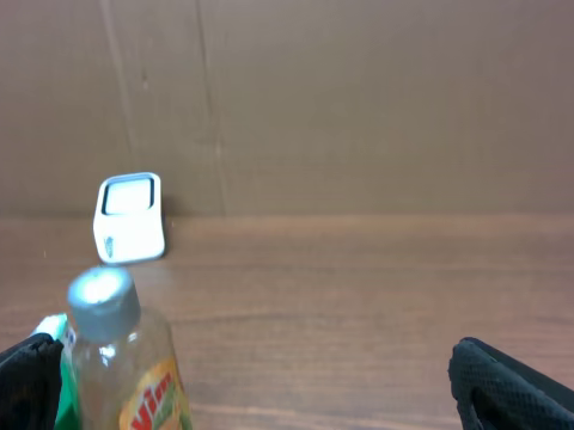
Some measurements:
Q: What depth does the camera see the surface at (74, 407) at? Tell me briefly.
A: The z-distance from the camera to the surface at (74, 407) is 9 inches.
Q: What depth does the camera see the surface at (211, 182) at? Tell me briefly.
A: The z-distance from the camera to the surface at (211, 182) is 25 inches.
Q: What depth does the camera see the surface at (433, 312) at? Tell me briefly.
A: The z-distance from the camera to the surface at (433, 312) is 16 inches.
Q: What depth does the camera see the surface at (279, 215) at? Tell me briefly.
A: The z-distance from the camera to the surface at (279, 215) is 25 inches.
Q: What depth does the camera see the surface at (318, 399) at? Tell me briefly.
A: The z-distance from the camera to the surface at (318, 399) is 12 inches.
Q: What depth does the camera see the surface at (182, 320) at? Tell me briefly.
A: The z-distance from the camera to the surface at (182, 320) is 16 inches.
